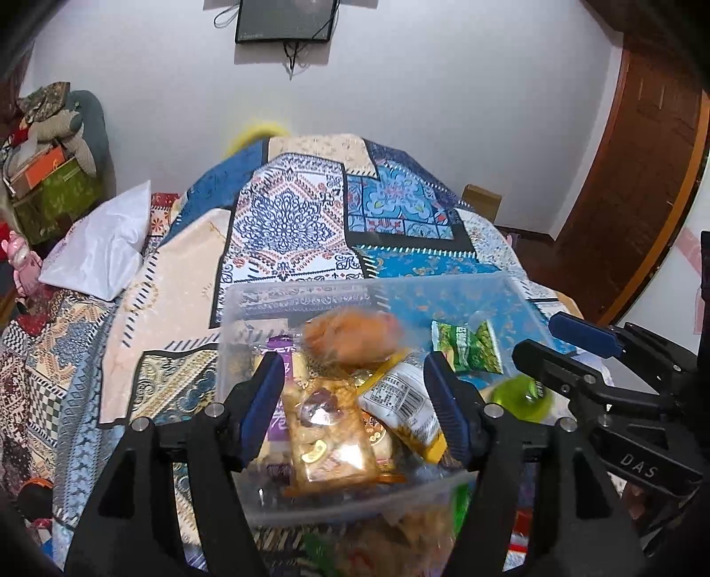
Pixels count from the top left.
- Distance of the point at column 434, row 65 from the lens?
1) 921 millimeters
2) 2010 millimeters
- 1) 921 millimeters
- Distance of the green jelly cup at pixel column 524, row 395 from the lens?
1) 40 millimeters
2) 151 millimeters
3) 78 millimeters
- 2) 151 millimeters
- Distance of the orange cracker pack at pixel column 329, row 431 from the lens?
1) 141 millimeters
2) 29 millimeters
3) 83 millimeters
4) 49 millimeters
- 1) 141 millimeters
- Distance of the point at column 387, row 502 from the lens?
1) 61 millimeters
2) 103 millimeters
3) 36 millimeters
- 2) 103 millimeters
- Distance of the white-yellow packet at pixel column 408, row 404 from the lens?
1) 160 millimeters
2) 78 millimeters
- 1) 160 millimeters
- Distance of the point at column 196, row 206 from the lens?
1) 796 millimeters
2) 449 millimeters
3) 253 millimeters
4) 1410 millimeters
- 2) 449 millimeters
